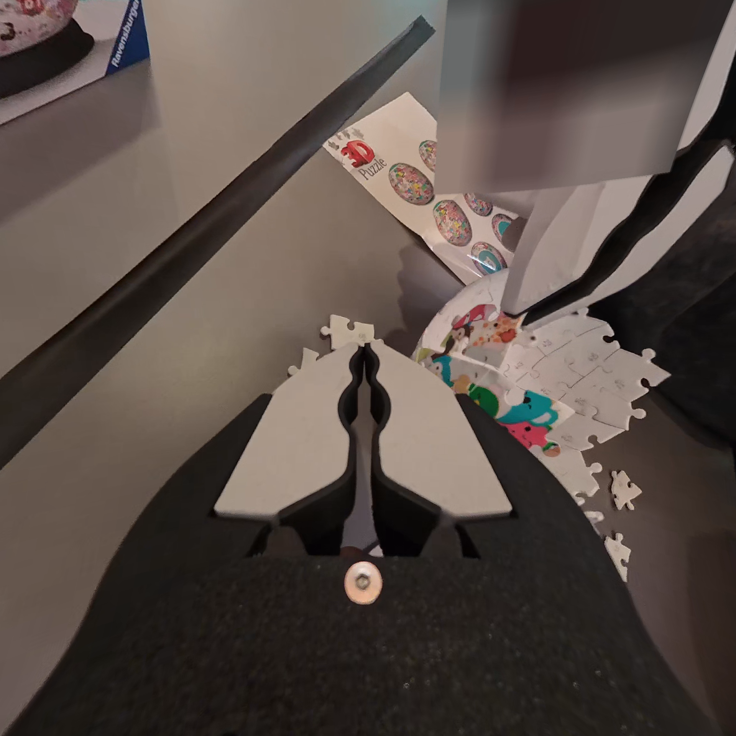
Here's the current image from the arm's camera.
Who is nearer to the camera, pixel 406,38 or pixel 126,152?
Pixel 126,152.
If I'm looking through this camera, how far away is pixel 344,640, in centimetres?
4.3 cm.
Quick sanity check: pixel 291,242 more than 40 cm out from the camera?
No.
